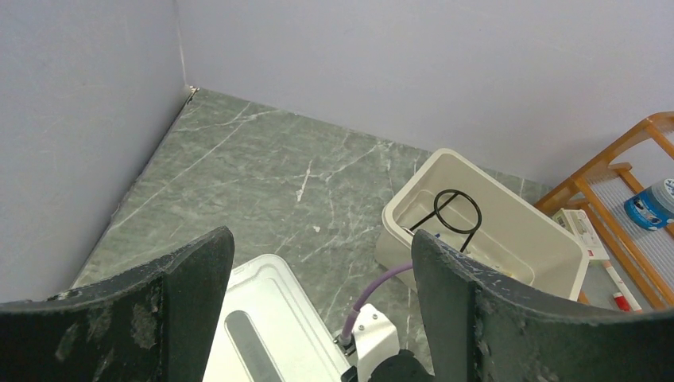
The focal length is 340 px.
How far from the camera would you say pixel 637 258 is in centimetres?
53.4

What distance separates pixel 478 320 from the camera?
8.0cm

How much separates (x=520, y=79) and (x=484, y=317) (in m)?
0.665

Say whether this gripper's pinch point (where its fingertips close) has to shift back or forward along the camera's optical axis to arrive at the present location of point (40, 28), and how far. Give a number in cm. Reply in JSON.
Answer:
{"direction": "forward", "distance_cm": 21.1}

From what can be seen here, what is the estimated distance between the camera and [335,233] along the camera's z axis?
0.623 meters

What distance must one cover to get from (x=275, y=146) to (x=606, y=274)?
71.8 cm

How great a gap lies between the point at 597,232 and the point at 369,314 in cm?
62.1

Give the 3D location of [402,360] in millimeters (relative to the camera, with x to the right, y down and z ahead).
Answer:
(59, 148, 302)

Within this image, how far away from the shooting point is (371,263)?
60.6cm

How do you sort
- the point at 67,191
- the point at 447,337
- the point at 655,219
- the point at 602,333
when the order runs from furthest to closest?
the point at 655,219, the point at 67,191, the point at 447,337, the point at 602,333

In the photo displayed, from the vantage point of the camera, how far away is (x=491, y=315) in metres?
0.073

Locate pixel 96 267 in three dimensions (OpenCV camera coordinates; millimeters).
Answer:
(-358, 110, 507)

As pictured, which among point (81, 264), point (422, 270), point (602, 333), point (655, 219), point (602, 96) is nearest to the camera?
point (602, 333)

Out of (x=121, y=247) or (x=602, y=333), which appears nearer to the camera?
(x=602, y=333)

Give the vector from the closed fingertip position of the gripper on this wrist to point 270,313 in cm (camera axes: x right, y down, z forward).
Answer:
(-9.4, 16.7, 37.4)

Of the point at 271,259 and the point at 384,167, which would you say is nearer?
the point at 271,259

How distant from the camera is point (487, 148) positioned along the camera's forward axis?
30.04 inches

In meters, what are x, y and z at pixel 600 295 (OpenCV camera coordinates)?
(0.513, 0.199, 0.658)

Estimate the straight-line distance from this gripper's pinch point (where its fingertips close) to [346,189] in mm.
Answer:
537

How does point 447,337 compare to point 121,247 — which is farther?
point 121,247

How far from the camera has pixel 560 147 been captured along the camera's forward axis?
725 mm

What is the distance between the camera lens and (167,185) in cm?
60.6

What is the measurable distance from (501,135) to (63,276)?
0.819 m

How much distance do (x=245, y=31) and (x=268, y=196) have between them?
31.1cm

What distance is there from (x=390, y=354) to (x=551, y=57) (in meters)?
0.549

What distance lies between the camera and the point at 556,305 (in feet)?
0.224

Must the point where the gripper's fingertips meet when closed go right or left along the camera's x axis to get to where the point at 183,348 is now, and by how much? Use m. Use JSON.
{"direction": "left", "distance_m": 0.039}
